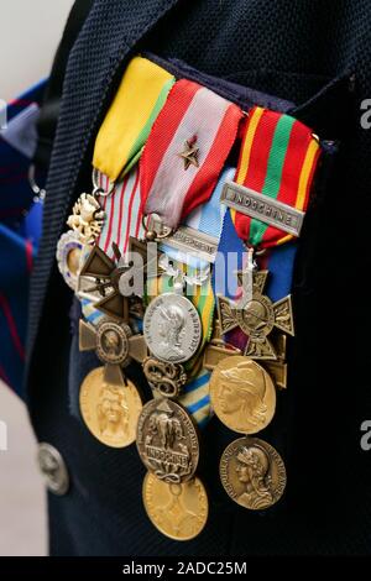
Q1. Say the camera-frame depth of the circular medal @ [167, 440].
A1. Approx. 0.658 m.

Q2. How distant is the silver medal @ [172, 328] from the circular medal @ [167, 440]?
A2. Approx. 0.051 m.

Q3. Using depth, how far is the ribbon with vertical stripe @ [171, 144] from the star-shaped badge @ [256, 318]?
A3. Approx. 0.085 m.

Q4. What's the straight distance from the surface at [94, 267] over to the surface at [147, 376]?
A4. Approx. 0.053 m.

